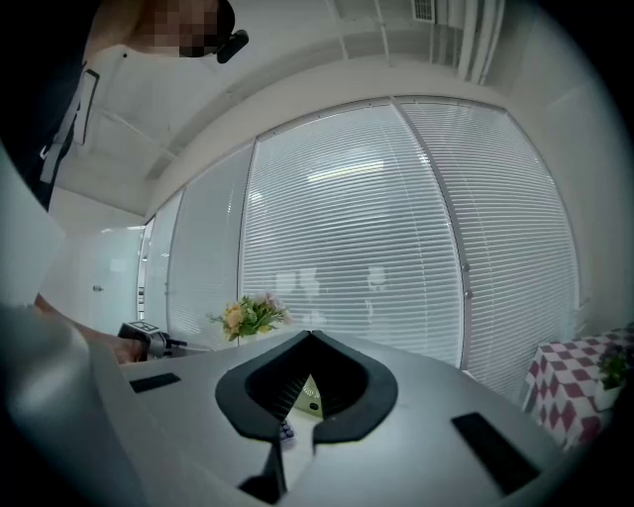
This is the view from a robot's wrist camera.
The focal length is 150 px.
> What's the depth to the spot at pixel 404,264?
Depth: 0.524 m.
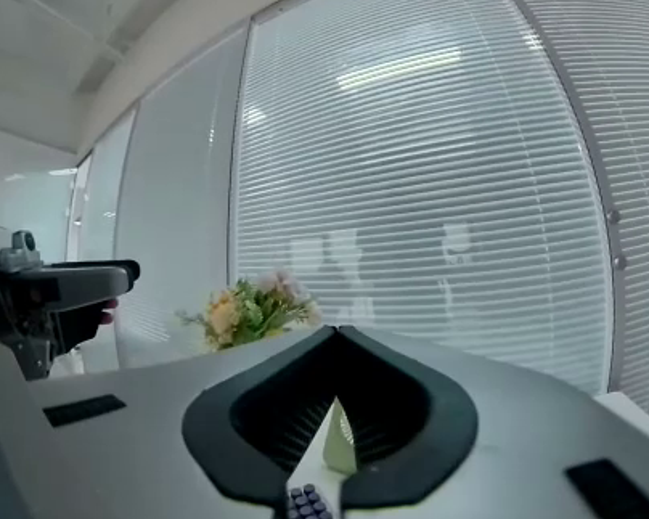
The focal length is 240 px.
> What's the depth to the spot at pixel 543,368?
Depth: 0.428 m.
